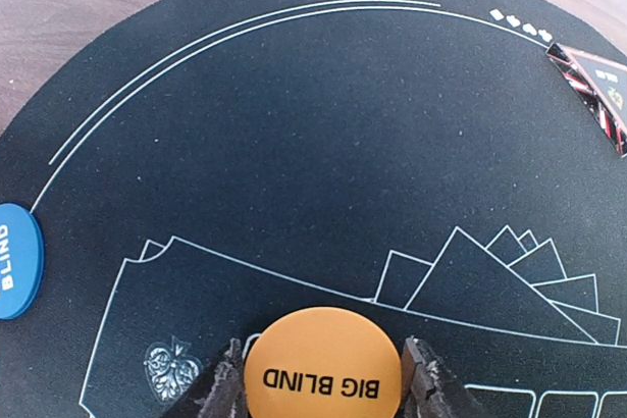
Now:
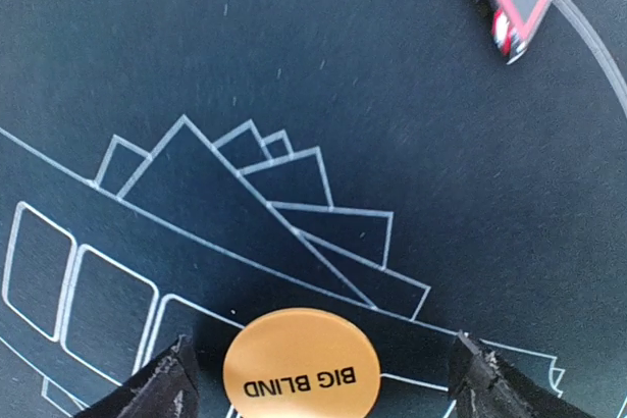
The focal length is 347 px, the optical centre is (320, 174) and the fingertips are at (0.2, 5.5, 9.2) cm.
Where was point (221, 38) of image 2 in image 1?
[466, 158]
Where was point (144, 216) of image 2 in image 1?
[435, 320]
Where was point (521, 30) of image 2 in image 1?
out of view
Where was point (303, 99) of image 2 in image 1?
[533, 203]
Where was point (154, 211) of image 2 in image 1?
[443, 313]
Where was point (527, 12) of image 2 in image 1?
out of view
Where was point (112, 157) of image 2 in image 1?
[391, 271]
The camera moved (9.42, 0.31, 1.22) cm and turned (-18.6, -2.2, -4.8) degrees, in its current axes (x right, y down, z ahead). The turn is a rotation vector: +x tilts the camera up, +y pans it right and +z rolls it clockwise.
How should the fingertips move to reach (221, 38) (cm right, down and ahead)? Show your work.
Match in image 1: (466, 158)
Lens distortion: noticeable, but triangulation still works here
With the camera's turn undone = (466, 158) rotated by (18.6, 2.2, 4.8) degrees = (498, 52)
Disparity in x = 498 - 221 = 277 px
Pixels from centre = 498 - 320 = 178 px
Depth = (focal length * move right - pixels from centre * move ahead) / disparity = (347 * 9.42 - 178 * 1.22) / 277 = (3268.74 - 217.16) / 277 = 3051.58 / 277 = 11.0 cm
Right of the camera ~ -3.4 cm
Down from the camera ~ -4.7 cm
From the fingertips = (right, down, depth) - fingertips = (-3.4, -4.7, 11.0) - (0.2, 5.5, 9.2) = (-3.6, -10.2, 1.8) cm
Between the fingers? no
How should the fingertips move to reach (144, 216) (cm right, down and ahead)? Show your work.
Match in image 1: (435, 320)
Lens distortion: too large to triangulate
Depth ~ 9.8 cm
Right of the camera ~ -5.5 cm
Down from the camera ~ 1.3 cm
From the fingertips = (right, down, depth) - fingertips = (-5.5, 1.3, 9.8) - (0.2, 5.5, 9.2) = (-5.7, -4.2, 0.6) cm
Between the fingers? no
